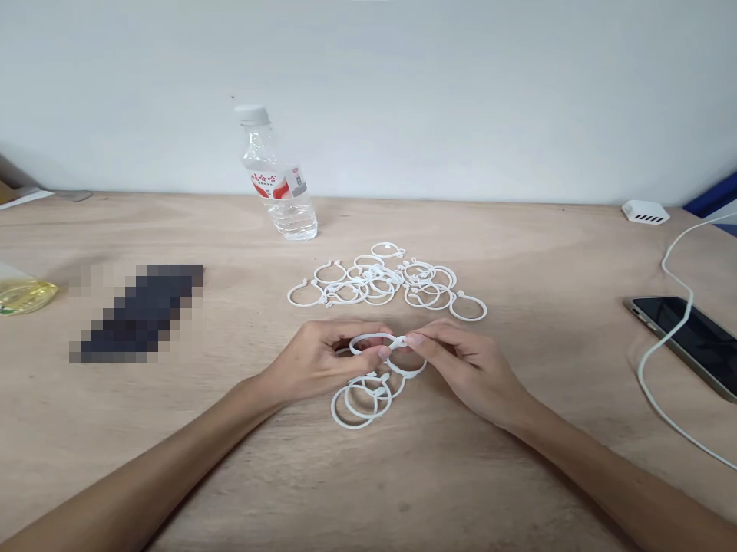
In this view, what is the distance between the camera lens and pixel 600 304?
0.31 metres

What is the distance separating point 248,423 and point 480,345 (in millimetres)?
199

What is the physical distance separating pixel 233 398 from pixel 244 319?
0.421ft

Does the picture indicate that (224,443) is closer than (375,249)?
Yes

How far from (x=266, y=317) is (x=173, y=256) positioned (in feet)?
0.74

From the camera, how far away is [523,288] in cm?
33.0

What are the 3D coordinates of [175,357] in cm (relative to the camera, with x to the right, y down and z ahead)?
(-20.9, 11.7, 26.3)

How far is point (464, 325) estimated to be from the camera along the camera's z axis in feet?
0.95

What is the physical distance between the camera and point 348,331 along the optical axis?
0.21m

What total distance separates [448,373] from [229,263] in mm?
361

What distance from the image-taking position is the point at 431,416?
218 mm

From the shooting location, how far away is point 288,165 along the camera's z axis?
0.998 feet

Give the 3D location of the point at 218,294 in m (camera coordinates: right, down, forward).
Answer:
(-0.206, 0.033, 0.329)

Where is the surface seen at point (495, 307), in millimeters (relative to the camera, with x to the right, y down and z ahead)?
(165, 53, 306)

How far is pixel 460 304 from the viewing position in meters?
0.31

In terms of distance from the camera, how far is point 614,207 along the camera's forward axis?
20.16 inches

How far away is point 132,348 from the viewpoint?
301 millimetres

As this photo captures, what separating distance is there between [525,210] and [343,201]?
0.39 metres

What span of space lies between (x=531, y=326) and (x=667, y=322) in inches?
7.96
